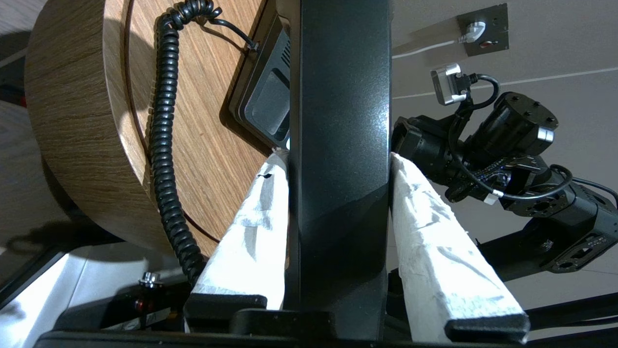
Which is further off, pixel 3,129 or the phone handset at 337,119?
Answer: pixel 3,129
Work out how far pixel 320,92 is from the camera's viewpoint. [inches]
Answer: 3.7 in
Need depth of pixel 215,238 from the camera. [inches]
Answer: 12.2 in
what is distance of pixel 132,214 to the camera
[inches]
Answer: 10.8 in
Measure the straight-line distance from the phone handset at 337,119 to pixel 3,129. [inches]
Answer: 31.3 in
Does pixel 4,113 or pixel 164,87 sit farther from the camera?
Answer: pixel 4,113
So how far away from us is pixel 348,259 in this picture? [inches]
Answer: 3.8 in
Measure the straight-line distance from pixel 320,92 to pixel 164,87. [inches]
Answer: 8.0 in
